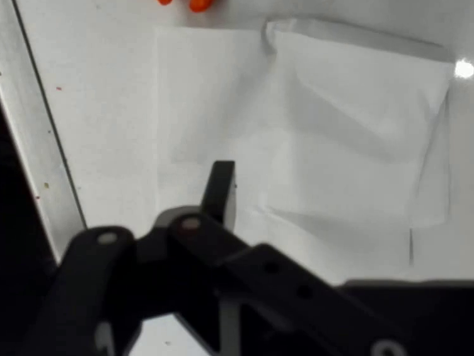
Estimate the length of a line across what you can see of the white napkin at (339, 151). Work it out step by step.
Real size ≈ 13.2 cm
Edges: (158, 146), (446, 154)
Size in pixels = √((446 − 158)² + (154 − 146)²) = 288 px
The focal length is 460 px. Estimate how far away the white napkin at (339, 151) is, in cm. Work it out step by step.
Depth = focal length × real size / size in pixels = 460 × 13.2 / 288 = 21.1 cm
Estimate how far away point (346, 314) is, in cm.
7.6
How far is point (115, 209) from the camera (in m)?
0.211
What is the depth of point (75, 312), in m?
0.085
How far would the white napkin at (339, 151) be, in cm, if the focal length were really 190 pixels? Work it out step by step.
Depth = focal length × real size / size in pixels = 190 × 13.2 / 288 = 8.7 cm
